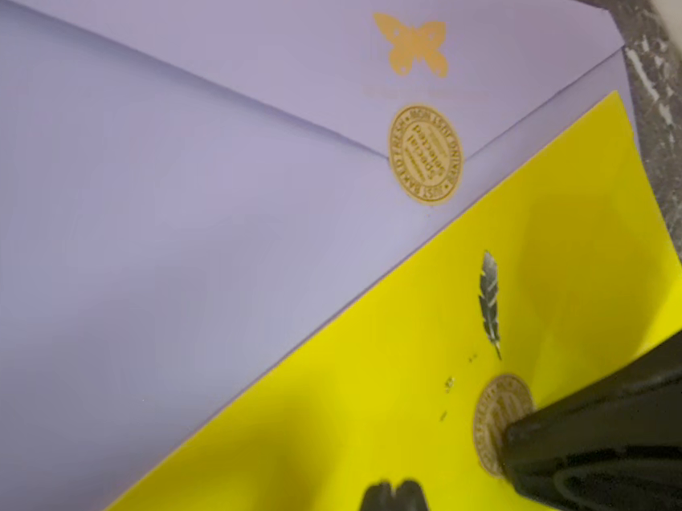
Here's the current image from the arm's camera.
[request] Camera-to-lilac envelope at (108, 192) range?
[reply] 99 mm
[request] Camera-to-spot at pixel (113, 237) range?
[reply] 99 mm
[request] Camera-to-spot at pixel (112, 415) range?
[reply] 100 mm
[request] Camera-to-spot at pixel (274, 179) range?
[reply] 115 mm
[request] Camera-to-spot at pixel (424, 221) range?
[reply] 136 mm
